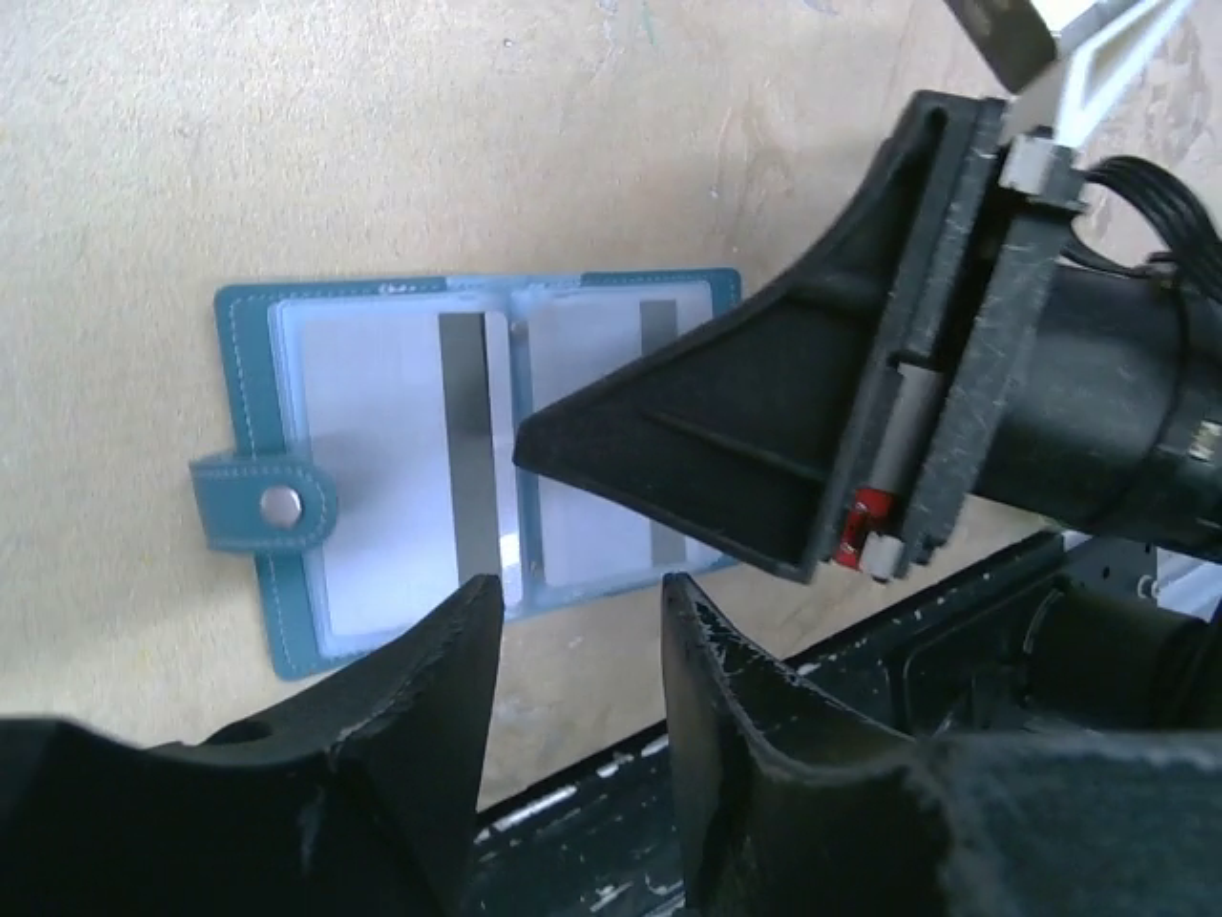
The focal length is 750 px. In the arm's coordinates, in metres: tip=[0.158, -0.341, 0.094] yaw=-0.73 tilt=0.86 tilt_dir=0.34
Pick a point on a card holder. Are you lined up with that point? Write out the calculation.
Card holder: pixel (371, 488)
Spot straight below the gripper: (460, 526)
Offset right in the image ≈ -0.024 m
Offset up in the image ≈ 0.013 m
Image right, in the arm's axes = (cos(yaw), sin(yaw)) = (cos(-0.73), sin(-0.73)) = (0.745, -0.667)
Image up, in the arm's axes = (-sin(yaw), cos(yaw)) = (0.667, 0.745)
Move = offset right × image right + offset up × image up = -0.024 × (0.745, -0.667) + 0.013 × (0.667, 0.745) = (-0.009, 0.026) m
New position = tip + move = (0.158, -0.341) + (-0.009, 0.026) = (0.149, -0.315) m
Length of the move = √((-0.009)² + 0.026²) = 0.028 m
Lined up (within 0.02 m)? 0.028 ≥ 0.02, so no
